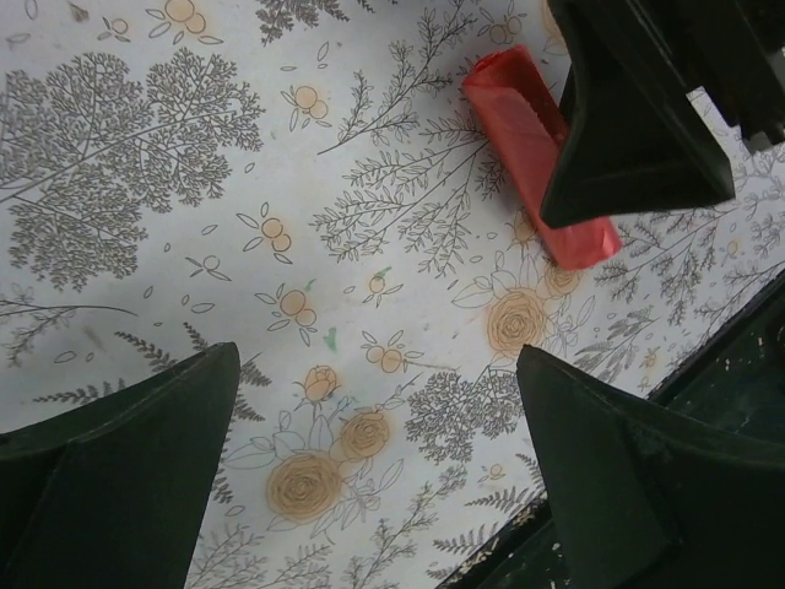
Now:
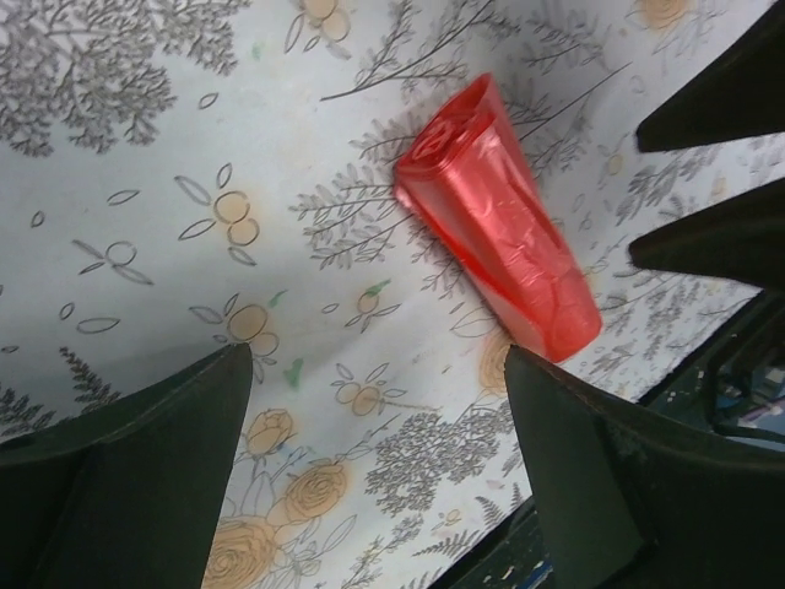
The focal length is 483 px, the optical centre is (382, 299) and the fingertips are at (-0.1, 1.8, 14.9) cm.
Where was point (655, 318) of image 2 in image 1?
[669, 284]
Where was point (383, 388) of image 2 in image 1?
[403, 350]
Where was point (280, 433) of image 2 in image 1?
[328, 385]
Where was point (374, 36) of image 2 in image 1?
[345, 109]
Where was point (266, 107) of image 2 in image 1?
[284, 165]
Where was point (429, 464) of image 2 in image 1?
[460, 418]
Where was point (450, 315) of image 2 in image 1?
[448, 291]
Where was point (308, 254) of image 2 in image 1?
[327, 253]
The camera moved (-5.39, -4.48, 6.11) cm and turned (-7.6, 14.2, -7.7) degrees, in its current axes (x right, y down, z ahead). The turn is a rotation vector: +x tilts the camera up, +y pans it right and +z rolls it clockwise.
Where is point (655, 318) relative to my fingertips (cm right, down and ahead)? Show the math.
Same point in image 1: (669, 284)
Lens distortion: small
Corrected for the turn = (669, 284) rotated by (7.6, -14.2, 7.7) degrees = (530, 252)
Parallax in x = 530 − 655 = -125 px
Pixels from centre = 530 − 382 = 148 px
Depth = (focal length × move right − pixels from centre × move ahead) ÷ parallax = (483 × (-5.39) − 148 × 6.11) ÷ (-125) = (-2603.37 − 904.28) ÷ (-125) = -3507.65 ÷ (-125) = 28.1 cm
Right of the camera ≈ 16.1 cm
Down from the camera ≈ 1.1 cm
Offset = (right, down, depth) − fingertips = (16.1, 1.1, 28.1) − (-0.1, 1.8, 14.9) = (16.2, -0.7, 13.2) cm
Would closing now pinch that exact spot? no
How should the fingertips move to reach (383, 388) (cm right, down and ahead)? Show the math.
Same point in image 1: (403, 350)
Lens distortion: small
Corrected for the turn = (403, 350) rotated by (7.6, -14.2, 7.7) degrees = (279, 280)
Parallax in y = 280 − 388 = -108 px
Pixels from centre = 280 − 299 = -19 px
Depth = (focal length × move down − pixels from centre × move ahead) ÷ parallax = (483 × (-4.48) − (-19) × 6.11) ÷ (-108) = (-2163.84 − (-116.09)) ÷ (-108) = -2047.75 ÷ (-108) = 19.0 cm
Right of the camera = (x − centre x) × depth ÷ focal length = (383 − 382) × 19.0 ÷ 483 = 0.0 cm
Down from the camera = (y − centre y) × depth ÷ focal length = (388 − 299) × 19.0 ÷ 483 = 3.5 cm
Offset = (right, down, depth) − fingertips = (0.0, 3.5, 19.0) − (-0.1, 1.8, 14.9) = (0.1, 1.7, 4.1) cm
Would closing now pinch that exact spot? no
